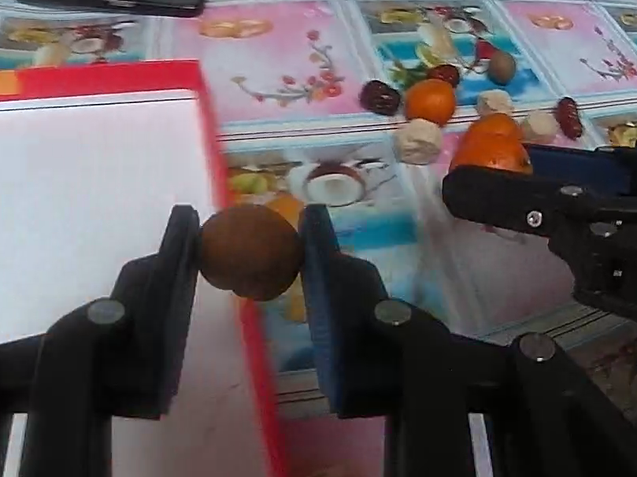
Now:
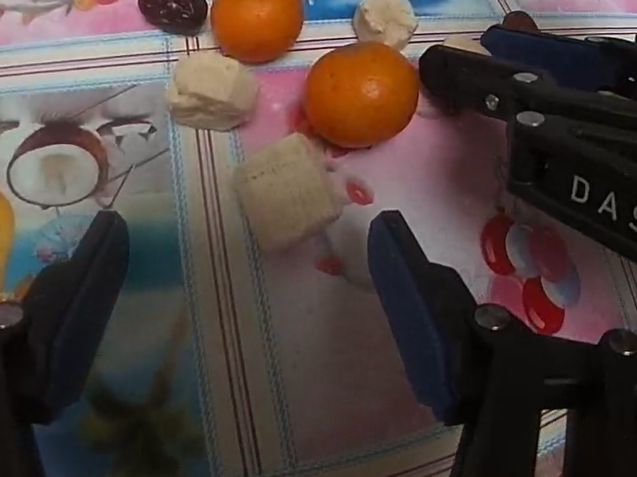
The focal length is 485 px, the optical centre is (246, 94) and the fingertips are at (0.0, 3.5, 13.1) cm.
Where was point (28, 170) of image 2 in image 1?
[318, 188]
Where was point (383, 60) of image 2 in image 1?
[505, 123]
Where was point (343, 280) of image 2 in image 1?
[502, 237]
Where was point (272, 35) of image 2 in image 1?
[444, 111]
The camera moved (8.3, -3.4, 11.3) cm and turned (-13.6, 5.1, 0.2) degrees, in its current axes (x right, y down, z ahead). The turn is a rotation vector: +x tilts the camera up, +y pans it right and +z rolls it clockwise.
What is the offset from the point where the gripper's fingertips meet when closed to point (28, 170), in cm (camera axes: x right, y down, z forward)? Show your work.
Same point in image 1: (318, 188)
Lens distortion: too large to triangulate
Depth ≈ 14.1 cm
Right of the camera ≈ -6.9 cm
Down from the camera ≈ 2.4 cm
Offset = (right, down, depth) - fingertips = (-6.9, 2.4, 14.1) - (0.0, 3.5, 13.1) = (-6.9, -1.1, 1.0) cm
Between the fingers? no
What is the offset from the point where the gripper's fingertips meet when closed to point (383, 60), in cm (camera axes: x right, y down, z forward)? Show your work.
Same point in image 1: (505, 123)
Lens distortion: too large to triangulate
Depth ≈ 13.7 cm
Right of the camera = (x - centre x) × depth / focal length = (383 - 246) × 13.7 / 485 = 3.9 cm
Down from the camera = (y - centre y) × depth / focal length = (60 - 94) × 13.7 / 485 = -1.0 cm
Offset = (right, down, depth) - fingertips = (3.9, -1.0, 13.7) - (0.0, 3.5, 13.1) = (3.9, -4.5, 0.6) cm
Between the fingers? no
